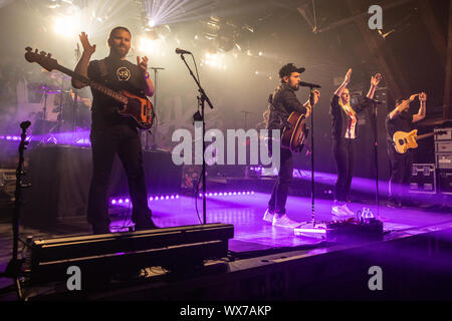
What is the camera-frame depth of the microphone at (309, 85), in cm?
409.8
